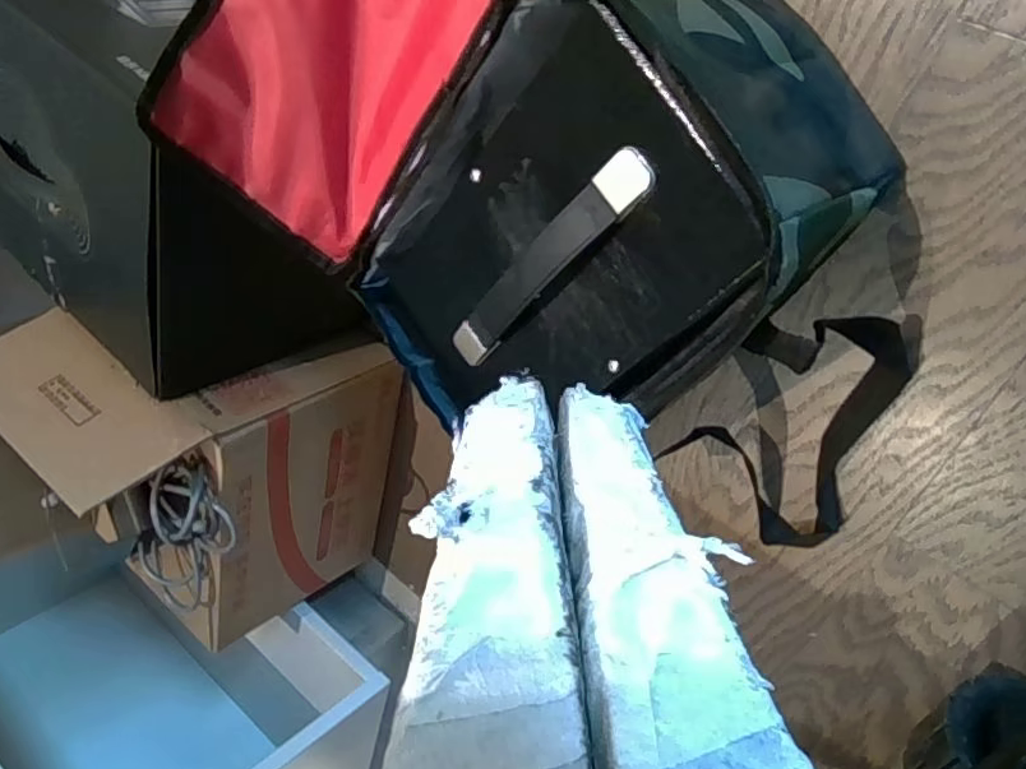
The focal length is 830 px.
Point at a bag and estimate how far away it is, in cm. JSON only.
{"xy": [576, 174], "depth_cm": 46.5}
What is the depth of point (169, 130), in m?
0.54
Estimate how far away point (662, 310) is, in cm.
46.6
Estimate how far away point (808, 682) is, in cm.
68.1
